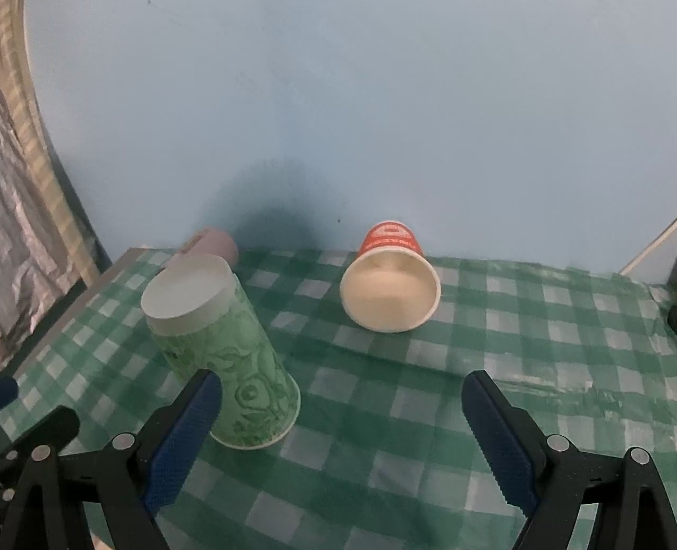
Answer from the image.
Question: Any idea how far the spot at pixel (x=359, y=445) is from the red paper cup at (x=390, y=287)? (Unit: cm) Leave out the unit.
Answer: 16.3

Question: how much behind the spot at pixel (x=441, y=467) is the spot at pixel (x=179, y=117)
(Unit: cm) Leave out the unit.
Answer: 16.8

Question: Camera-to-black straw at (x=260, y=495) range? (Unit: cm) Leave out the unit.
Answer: Not found

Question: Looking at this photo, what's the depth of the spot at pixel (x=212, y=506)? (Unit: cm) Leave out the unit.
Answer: 18.1

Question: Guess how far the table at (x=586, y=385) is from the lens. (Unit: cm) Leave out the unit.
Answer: 21.7

